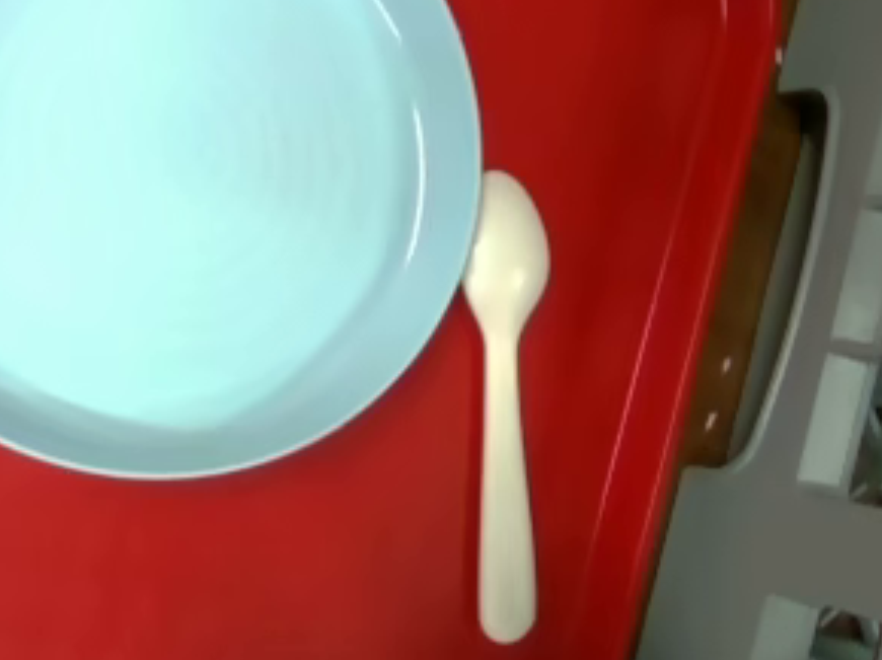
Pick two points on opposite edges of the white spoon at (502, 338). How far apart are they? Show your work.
Actual size ≈ 15.4 cm
Edge pixels: (490, 636), (510, 177)
Apparent size = √((510 − 490)² + (636 − 177)²) = 459 px
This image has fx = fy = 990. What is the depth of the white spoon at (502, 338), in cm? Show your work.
Distance from the camera = focal length × actual size ÷ apparent size = 990 × 15.4 ÷ 459 = 33.2 cm
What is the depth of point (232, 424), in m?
0.291
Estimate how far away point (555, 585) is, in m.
0.353
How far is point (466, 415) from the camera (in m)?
0.333
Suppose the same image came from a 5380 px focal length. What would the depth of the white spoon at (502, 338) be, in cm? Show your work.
Distance from the camera = focal length × actual size ÷ apparent size = 5380 × 15.4 ÷ 459 = 180.5 cm
